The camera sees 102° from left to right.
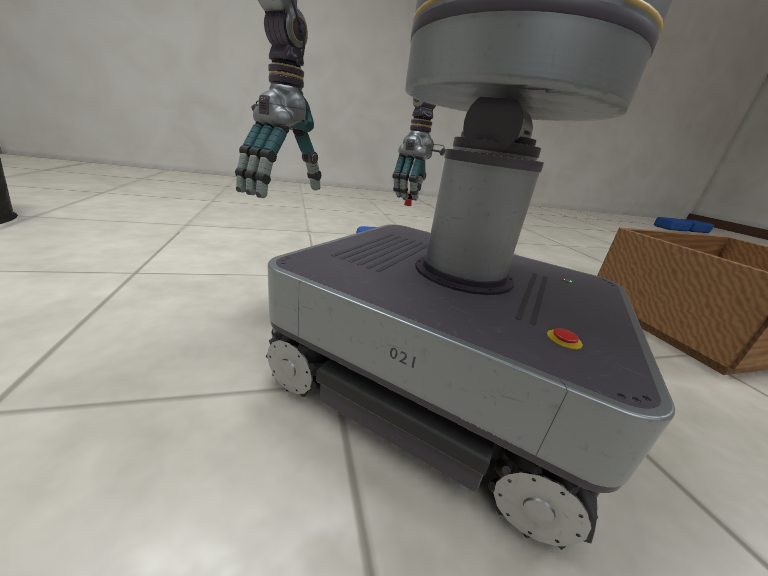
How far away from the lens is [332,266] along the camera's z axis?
0.60 meters

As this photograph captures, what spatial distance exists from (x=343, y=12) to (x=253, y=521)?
3.61 metres

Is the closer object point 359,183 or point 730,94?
point 359,183

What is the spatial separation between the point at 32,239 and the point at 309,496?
58.67 inches

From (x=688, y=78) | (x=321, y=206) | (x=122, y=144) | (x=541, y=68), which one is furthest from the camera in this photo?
(x=688, y=78)

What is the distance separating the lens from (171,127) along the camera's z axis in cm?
280.3

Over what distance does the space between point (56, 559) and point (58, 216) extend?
1.67 m

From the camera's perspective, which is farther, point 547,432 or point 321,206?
point 321,206

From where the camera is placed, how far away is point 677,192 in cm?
468.6

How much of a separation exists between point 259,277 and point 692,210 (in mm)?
6656

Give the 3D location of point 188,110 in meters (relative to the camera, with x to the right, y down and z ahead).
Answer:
(-1.744, -1.584, 2.780)

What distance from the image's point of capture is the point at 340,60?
290.4cm

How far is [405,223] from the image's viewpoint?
7.327 ft

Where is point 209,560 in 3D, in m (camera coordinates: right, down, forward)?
(-0.222, 0.346, 0.396)

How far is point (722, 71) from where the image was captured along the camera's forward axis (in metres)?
3.98

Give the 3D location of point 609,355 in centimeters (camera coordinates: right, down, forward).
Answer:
(31.3, 9.4, 43.3)

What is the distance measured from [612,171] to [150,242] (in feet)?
17.06

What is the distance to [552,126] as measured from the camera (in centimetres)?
372.0

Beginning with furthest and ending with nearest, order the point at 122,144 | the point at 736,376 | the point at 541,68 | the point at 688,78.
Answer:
1. the point at 688,78
2. the point at 122,144
3. the point at 736,376
4. the point at 541,68

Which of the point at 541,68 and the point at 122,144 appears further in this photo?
the point at 122,144

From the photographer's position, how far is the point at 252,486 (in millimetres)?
483

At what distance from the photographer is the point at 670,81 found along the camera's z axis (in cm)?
385.4

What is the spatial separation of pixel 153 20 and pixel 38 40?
2.746 feet
